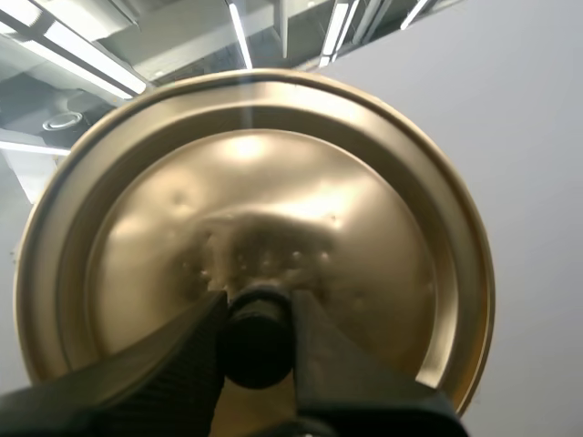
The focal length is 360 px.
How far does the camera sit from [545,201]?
12.75 inches

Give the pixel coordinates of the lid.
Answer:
(273, 183)

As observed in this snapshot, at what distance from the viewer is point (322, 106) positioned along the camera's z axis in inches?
4.68

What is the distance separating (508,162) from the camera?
1.078 ft

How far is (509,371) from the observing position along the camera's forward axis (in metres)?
0.346

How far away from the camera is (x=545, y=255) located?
0.328 metres
